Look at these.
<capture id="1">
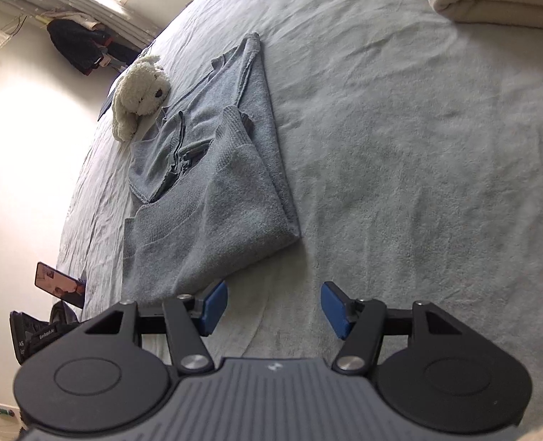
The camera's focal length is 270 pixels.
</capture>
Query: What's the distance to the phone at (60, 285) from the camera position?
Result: 51 cm.
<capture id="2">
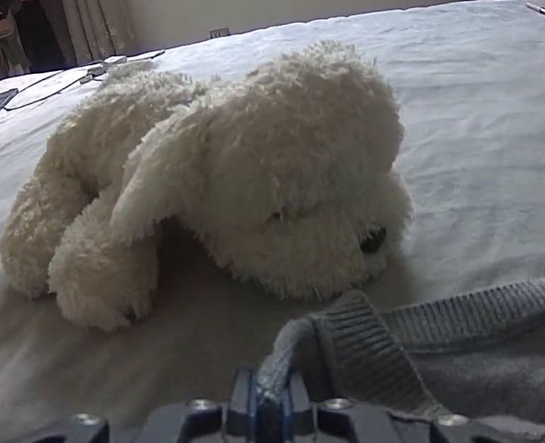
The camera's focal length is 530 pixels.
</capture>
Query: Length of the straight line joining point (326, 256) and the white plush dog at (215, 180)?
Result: 6 cm.
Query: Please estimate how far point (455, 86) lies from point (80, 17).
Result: 191 cm.
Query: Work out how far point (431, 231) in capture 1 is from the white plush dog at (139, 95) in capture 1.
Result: 62 cm.
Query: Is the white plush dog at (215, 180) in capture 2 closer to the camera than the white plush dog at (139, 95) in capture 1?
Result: Yep.
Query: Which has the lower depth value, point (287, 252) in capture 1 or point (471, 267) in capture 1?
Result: Point (471, 267) in capture 1.
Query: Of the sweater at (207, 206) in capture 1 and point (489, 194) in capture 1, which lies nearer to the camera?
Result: Point (489, 194) in capture 1.
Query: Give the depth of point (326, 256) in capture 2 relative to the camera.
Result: 26 cm.
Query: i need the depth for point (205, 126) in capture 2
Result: 24 cm.
